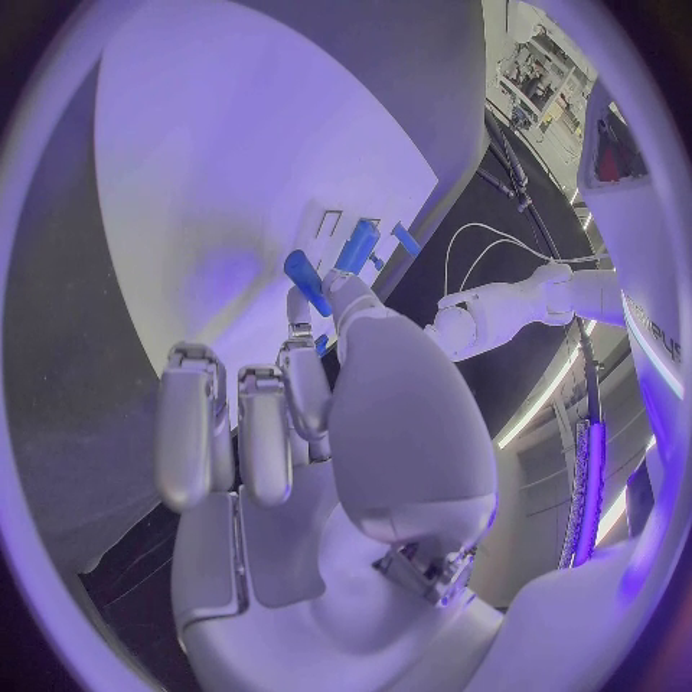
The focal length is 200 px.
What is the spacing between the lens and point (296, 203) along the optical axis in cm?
10.5

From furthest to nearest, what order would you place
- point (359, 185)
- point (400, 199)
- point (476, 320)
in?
point (476, 320) → point (400, 199) → point (359, 185)

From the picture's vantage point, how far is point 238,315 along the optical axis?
134mm

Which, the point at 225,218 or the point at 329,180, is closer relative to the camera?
the point at 225,218

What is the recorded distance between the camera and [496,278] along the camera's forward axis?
1.922 feet

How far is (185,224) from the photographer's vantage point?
0.061 metres

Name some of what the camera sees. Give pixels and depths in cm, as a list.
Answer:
- block (356, 245): 15.3 cm

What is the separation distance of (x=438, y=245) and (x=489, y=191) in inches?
10.31

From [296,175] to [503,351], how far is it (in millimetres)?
1050

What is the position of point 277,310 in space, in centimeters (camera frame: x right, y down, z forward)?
(-5.8, -2.7, 17.8)

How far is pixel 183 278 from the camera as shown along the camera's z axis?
77mm

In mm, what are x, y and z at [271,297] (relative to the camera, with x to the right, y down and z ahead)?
(-56, -32, 156)

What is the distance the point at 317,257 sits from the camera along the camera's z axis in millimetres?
148

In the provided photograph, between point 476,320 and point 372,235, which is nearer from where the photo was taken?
point 372,235

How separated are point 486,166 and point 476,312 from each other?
1.799 ft

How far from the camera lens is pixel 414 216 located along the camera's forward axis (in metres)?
0.302

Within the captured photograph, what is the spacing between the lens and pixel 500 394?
2.687 feet

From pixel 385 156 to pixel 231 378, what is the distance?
0.743 ft
